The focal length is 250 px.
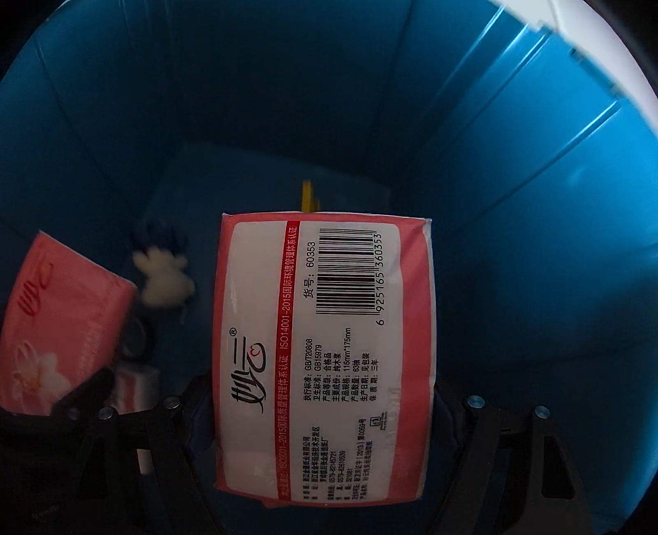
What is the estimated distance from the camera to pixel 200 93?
201mm

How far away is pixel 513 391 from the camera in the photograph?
0.344ft

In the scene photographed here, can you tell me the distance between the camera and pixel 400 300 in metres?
0.086

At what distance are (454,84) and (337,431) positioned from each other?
0.261m

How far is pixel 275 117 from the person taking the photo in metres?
0.233

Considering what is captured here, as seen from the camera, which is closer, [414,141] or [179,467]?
[179,467]

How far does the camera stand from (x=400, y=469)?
72 millimetres

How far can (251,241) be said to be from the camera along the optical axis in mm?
90

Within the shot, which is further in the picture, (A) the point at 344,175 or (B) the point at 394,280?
(A) the point at 344,175

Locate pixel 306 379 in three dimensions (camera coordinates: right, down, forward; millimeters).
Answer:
(-6, 33, 80)

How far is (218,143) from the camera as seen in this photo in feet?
0.912

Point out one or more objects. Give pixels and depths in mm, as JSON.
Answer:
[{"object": "small blue-and-white soft toy", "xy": [165, 276], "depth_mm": 230}]

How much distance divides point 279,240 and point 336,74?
0.634 feet

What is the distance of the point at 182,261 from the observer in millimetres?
251

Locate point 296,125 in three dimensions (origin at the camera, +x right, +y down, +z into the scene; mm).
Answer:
(-32, -170, 240)

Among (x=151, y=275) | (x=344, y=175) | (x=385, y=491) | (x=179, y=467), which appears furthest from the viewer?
(x=344, y=175)

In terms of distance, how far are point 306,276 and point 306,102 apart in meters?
0.216

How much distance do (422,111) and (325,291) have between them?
217mm
